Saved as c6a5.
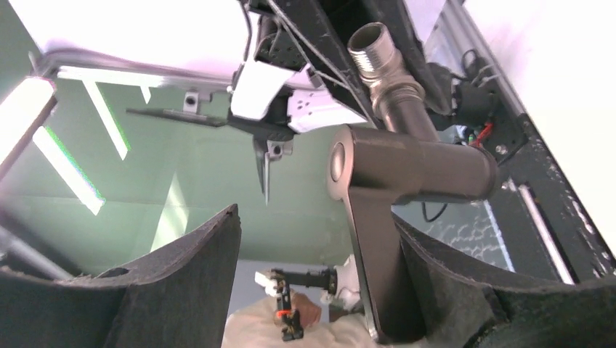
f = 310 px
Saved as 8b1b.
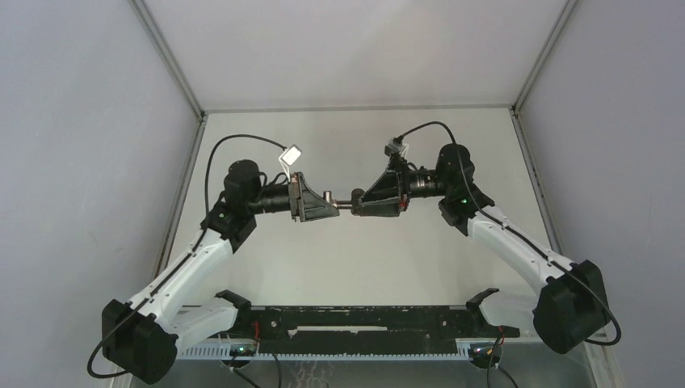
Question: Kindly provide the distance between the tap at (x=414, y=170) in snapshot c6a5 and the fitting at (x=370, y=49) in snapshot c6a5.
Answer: ~0.063 meters

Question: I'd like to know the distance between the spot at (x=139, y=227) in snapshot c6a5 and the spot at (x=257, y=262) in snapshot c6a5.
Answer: ~0.812 meters

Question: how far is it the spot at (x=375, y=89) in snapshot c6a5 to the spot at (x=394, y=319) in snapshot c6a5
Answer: ~0.106 meters

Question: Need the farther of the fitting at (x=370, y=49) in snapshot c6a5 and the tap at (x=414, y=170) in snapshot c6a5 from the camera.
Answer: The fitting

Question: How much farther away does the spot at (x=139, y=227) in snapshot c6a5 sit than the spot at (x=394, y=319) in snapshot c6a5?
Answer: ~1.814 meters

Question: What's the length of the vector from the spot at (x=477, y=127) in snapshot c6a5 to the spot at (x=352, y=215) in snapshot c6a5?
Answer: ~0.478 meters

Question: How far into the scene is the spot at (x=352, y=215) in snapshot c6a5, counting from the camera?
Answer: ~0.105 meters

